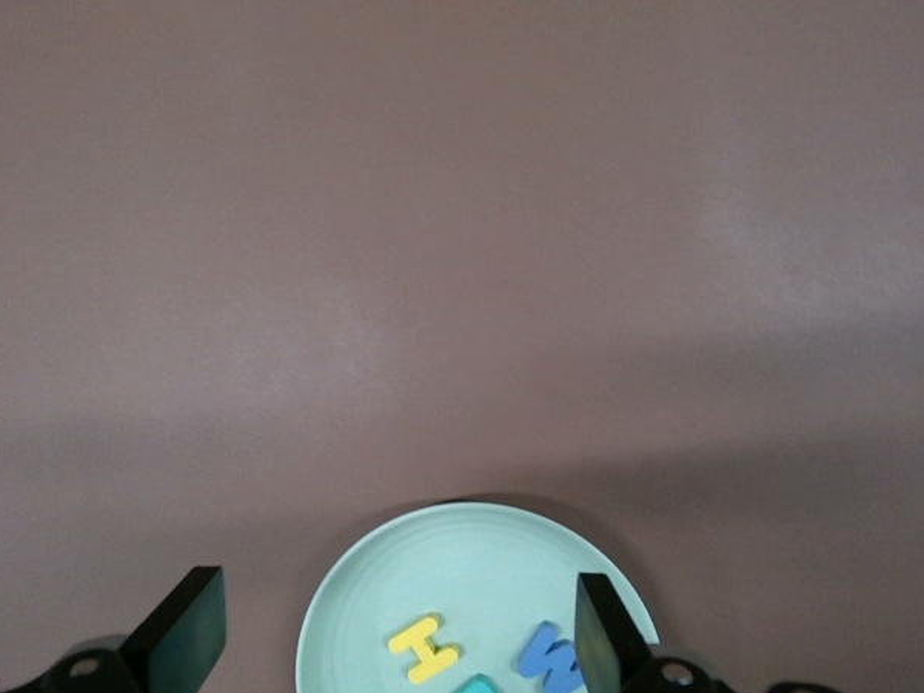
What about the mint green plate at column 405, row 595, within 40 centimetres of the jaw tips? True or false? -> True.
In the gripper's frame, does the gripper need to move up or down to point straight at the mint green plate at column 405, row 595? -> Down.
